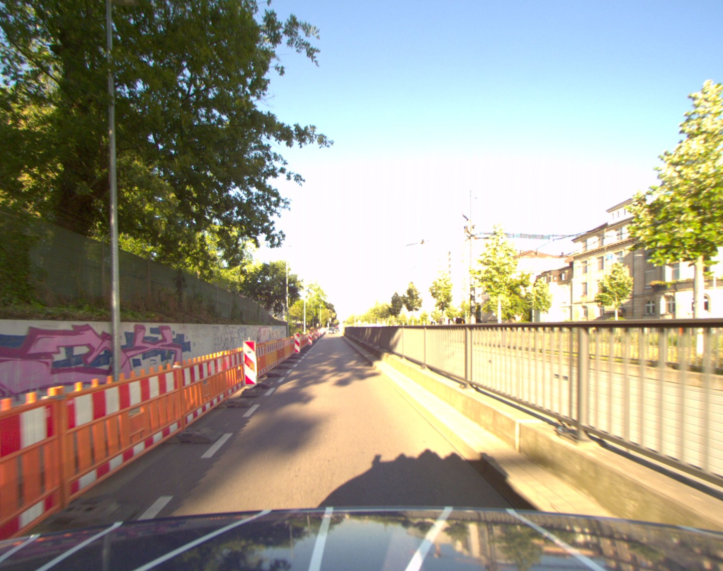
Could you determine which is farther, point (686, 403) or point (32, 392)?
point (686, 403)

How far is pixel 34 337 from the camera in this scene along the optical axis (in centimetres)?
523

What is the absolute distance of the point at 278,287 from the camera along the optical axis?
71.3 m

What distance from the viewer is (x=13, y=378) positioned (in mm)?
4757

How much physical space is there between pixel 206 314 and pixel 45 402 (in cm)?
1222

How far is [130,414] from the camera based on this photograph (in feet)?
11.6

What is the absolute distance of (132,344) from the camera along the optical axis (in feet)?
26.1

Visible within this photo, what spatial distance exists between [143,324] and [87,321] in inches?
86.8

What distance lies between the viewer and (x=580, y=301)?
63.9 metres

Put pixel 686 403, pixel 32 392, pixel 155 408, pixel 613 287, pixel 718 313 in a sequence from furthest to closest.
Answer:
pixel 718 313, pixel 613 287, pixel 686 403, pixel 32 392, pixel 155 408

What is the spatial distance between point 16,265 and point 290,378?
7505 millimetres

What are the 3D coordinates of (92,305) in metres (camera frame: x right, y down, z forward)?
(-7.33, 0.53, 8.93)

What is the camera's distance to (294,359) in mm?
17242

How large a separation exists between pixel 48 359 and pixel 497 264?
59.4 feet

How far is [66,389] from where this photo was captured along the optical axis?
5774 millimetres

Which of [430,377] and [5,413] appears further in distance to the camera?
[430,377]

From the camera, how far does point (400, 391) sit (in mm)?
7812

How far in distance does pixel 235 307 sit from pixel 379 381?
1540cm

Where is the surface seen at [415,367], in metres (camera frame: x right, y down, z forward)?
(1.29, 2.03, 8.59)

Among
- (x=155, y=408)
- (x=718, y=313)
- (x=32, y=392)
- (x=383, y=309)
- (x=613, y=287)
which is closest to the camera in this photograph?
(x=155, y=408)

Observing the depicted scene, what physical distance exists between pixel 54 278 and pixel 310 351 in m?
16.5

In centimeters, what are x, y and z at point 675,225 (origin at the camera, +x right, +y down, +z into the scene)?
(761, -136, 965)

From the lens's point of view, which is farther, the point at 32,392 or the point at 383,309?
the point at 383,309
